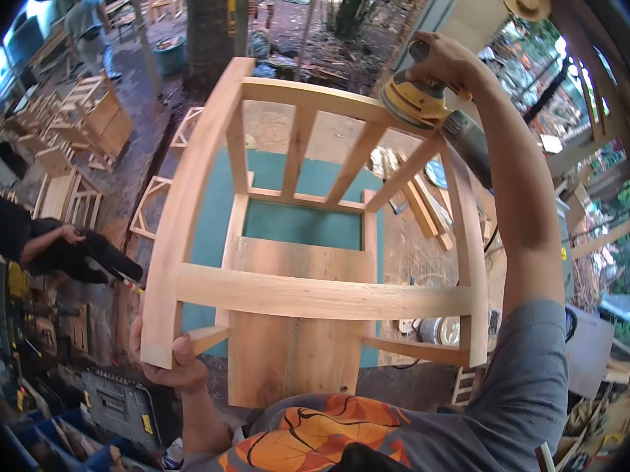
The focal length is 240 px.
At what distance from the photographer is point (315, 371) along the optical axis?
608mm

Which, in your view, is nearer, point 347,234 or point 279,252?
point 279,252

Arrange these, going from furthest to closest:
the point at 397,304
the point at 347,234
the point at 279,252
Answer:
the point at 347,234 → the point at 279,252 → the point at 397,304

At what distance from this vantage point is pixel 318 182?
0.822 m

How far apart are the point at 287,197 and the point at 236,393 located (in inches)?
23.34

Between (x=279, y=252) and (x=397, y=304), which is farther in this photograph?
(x=279, y=252)

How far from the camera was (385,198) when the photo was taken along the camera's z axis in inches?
26.65

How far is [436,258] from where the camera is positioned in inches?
33.57

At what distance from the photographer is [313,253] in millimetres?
640

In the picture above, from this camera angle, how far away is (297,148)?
49.3 centimetres

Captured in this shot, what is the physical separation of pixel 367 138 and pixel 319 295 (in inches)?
13.27

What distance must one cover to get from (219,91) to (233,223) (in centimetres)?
41.5

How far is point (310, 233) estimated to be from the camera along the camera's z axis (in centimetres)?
74.5

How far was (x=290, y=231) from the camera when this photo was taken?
72.7 cm

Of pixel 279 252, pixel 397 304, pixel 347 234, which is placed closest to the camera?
pixel 397 304

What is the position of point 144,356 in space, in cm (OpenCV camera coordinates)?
(-18.3, 12.9, 18.7)

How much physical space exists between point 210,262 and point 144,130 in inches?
76.22

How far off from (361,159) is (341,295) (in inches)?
13.57

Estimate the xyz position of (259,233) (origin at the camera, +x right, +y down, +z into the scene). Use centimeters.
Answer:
(-16.5, -0.7, 71.3)

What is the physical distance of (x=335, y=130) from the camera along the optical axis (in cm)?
91.1

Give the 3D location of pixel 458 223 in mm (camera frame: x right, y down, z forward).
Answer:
(227, -19, 337)

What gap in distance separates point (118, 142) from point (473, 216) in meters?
2.284
